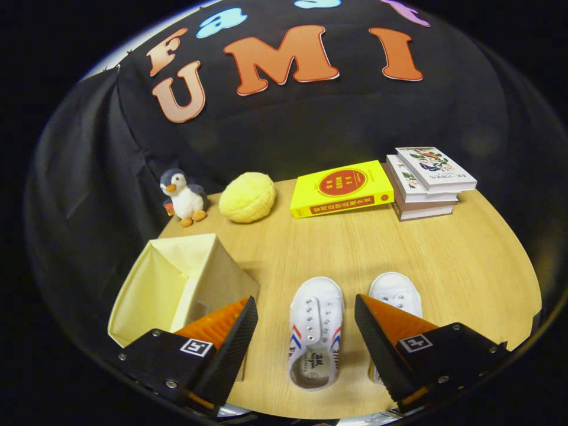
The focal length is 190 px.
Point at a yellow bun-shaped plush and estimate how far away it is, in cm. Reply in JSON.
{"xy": [247, 197], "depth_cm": 49.8}
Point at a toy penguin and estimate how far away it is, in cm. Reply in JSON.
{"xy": [183, 196], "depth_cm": 58.9}
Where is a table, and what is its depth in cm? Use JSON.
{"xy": [451, 260], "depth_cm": 30.5}
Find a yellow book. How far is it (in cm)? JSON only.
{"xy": [341, 188], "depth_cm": 49.0}
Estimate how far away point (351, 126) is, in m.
0.615
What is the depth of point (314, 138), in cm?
67.2
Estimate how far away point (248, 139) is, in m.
0.710
